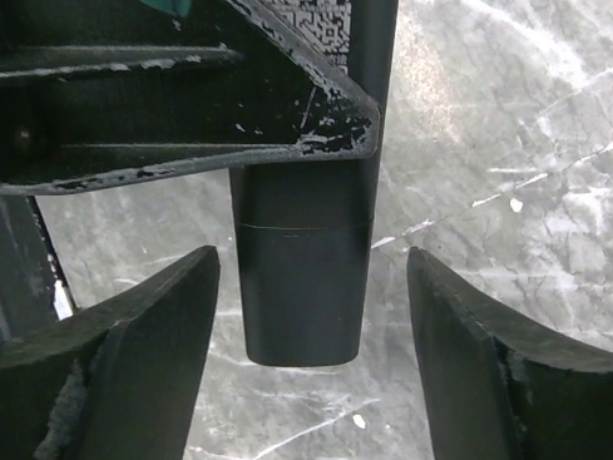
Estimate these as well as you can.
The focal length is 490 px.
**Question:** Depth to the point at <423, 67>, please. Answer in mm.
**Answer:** 254 mm

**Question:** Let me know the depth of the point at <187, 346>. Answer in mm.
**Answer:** 123 mm

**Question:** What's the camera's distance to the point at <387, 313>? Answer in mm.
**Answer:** 266 mm

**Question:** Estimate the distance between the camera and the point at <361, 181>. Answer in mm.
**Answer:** 127 mm

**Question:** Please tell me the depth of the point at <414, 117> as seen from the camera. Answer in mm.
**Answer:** 256 mm

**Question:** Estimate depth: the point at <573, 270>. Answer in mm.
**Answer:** 245 mm

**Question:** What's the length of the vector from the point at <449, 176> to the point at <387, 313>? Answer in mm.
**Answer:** 80 mm

